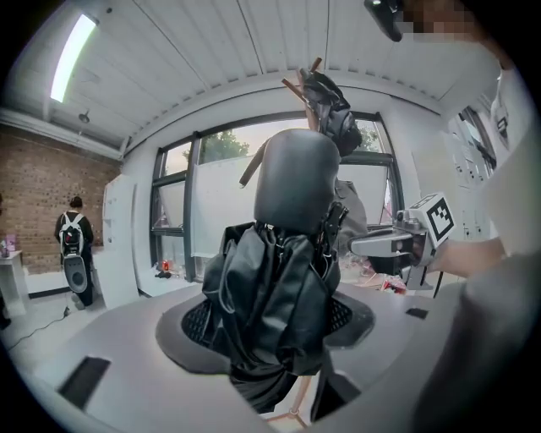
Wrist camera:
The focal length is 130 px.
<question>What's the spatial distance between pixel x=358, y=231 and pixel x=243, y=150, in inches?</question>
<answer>about 64.2 in</answer>
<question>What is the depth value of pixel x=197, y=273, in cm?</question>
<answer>about 159.2 cm</answer>
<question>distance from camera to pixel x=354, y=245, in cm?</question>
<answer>about 18.8 cm</answer>
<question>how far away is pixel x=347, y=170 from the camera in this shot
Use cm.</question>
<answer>about 126.4 cm</answer>
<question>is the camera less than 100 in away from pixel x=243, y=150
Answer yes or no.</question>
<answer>yes</answer>
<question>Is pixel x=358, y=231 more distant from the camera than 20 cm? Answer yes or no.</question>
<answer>yes</answer>
